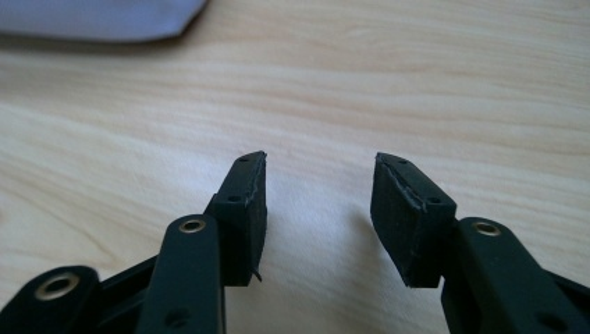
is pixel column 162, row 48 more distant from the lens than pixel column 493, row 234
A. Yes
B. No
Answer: A
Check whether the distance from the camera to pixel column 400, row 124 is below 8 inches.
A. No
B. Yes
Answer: B
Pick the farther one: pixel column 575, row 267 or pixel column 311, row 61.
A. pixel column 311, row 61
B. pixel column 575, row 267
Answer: A
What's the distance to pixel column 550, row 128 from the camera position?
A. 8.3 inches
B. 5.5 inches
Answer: B
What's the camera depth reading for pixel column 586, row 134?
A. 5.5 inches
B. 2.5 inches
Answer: A
